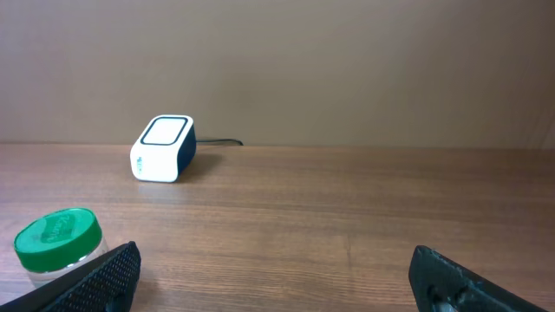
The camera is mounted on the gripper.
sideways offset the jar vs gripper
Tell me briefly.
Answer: 19.3cm to the left, approximately.
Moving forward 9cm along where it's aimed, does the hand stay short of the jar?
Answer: Yes
